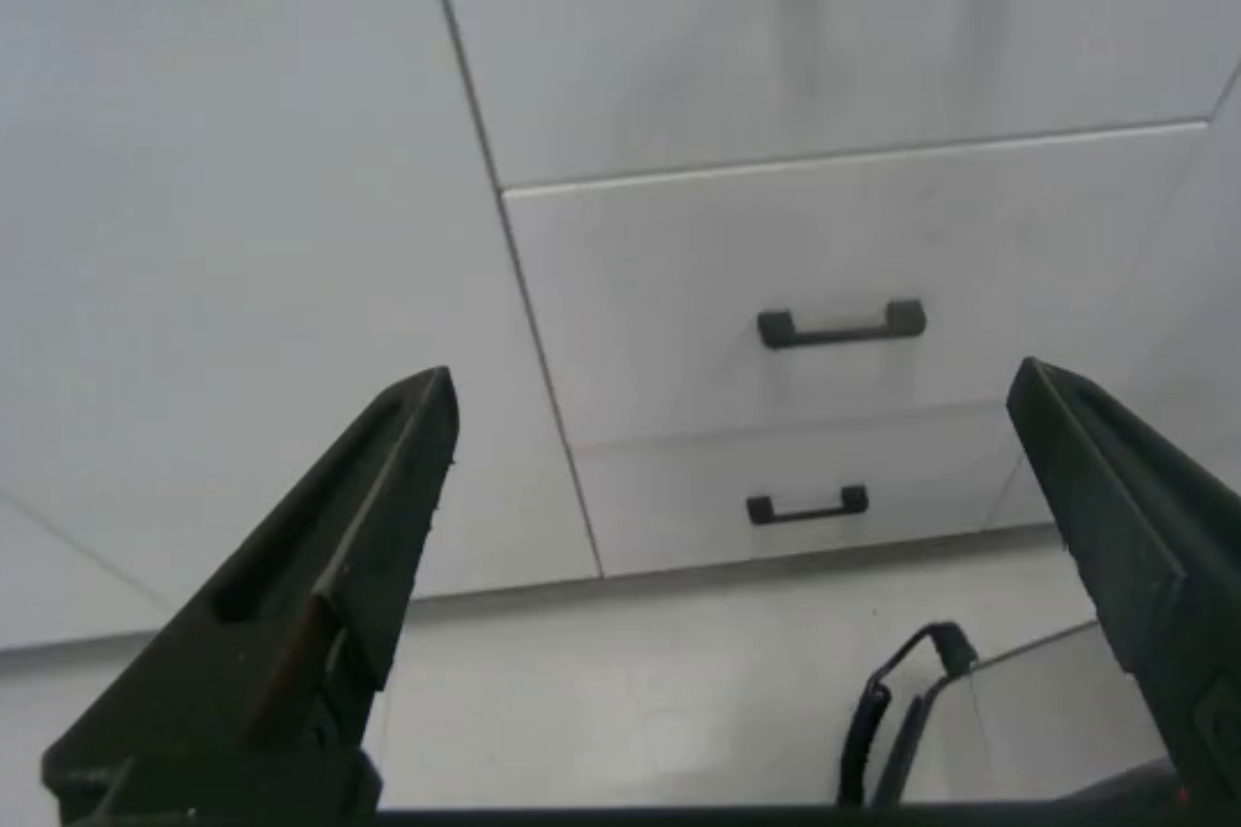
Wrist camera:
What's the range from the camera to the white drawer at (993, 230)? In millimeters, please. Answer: I'd estimate 452 mm.
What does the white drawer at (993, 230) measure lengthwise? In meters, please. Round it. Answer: 0.38 m or so.
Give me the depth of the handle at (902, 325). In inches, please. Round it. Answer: 19 in, roughly.
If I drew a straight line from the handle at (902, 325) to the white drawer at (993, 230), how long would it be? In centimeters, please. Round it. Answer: Straight line: 8 cm.
